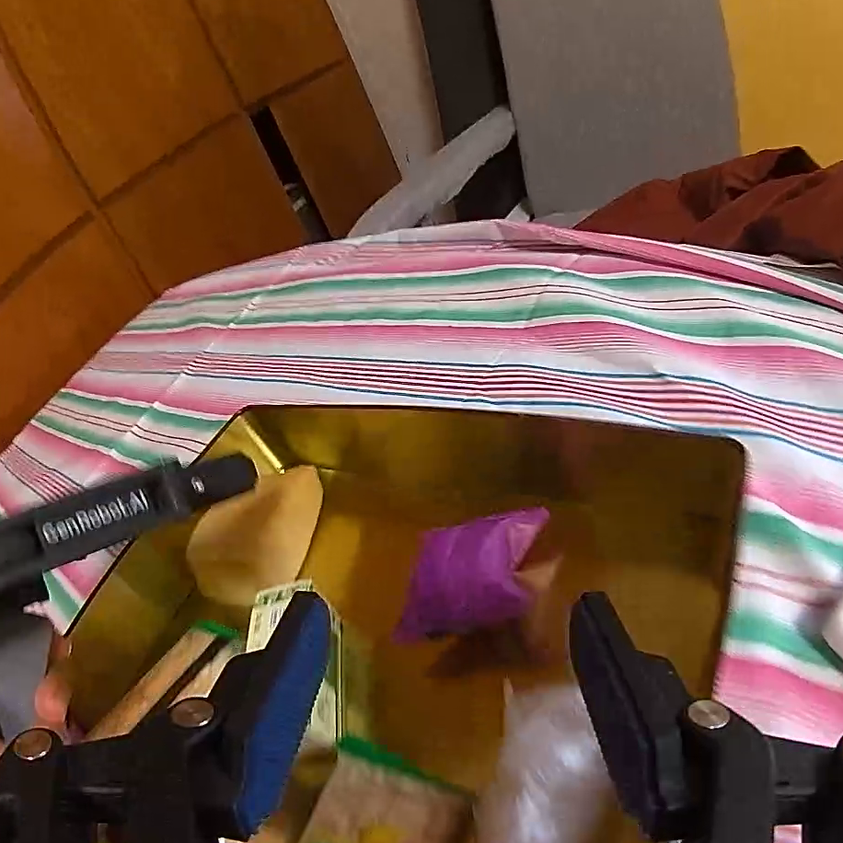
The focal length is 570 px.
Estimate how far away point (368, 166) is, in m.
1.258
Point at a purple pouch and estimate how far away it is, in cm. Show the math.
Position in the image: (463, 583)
Opposite edges: (459, 525), (483, 626)
Apparent size = √((483 - 459)² + (626 - 525)²) = 104 px
Physical size ≈ 4.1 cm
Depth = focal length × physical size / apparent size = 570 × 4.1 / 104 = 22.5 cm
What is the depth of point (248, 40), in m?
0.880
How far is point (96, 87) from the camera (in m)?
0.658
